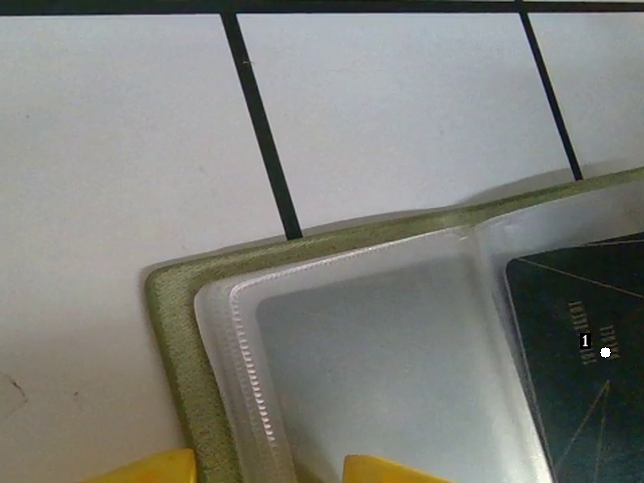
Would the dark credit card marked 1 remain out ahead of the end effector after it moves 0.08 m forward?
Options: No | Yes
No
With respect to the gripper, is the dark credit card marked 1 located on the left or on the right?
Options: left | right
right
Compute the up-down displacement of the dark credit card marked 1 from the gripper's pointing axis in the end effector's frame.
Up: 0.004 m.
